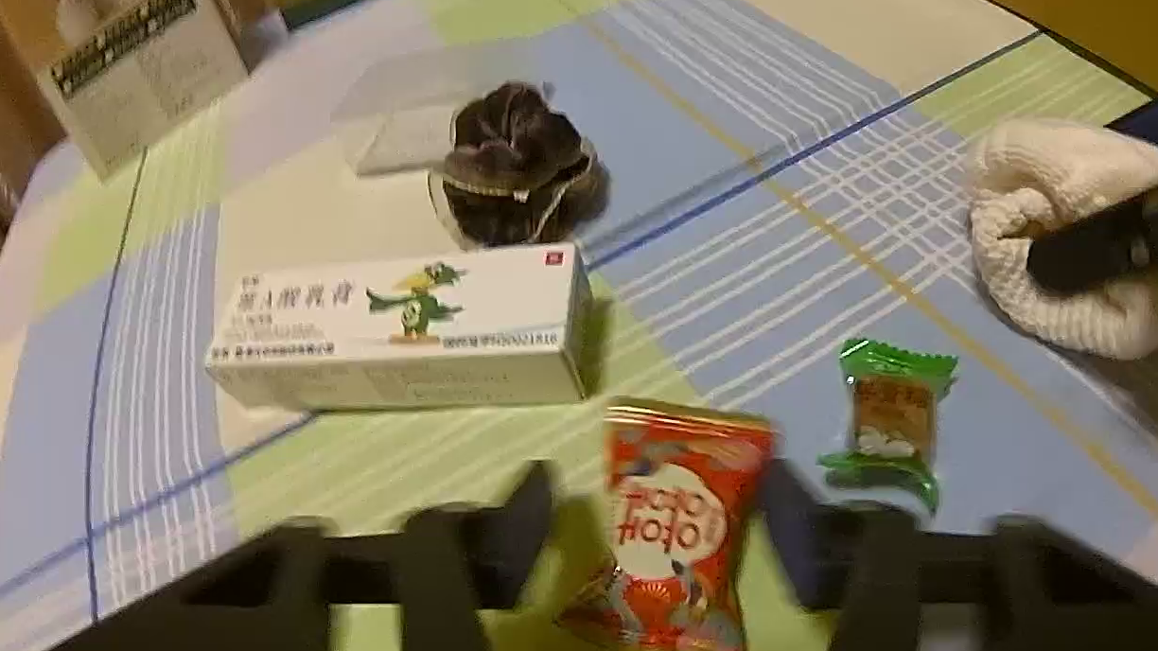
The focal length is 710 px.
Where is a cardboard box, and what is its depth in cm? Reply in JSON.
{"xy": [482, 325], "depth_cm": 18.9}
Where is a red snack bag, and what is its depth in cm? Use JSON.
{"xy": [660, 598], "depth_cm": 13.9}
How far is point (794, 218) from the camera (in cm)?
23.3
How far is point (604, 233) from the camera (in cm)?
24.1
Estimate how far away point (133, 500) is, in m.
0.19
